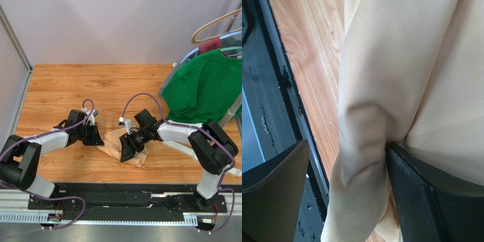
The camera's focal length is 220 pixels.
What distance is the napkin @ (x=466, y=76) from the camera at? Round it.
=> 11 cm
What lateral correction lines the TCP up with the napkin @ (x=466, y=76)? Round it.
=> right by 6 cm
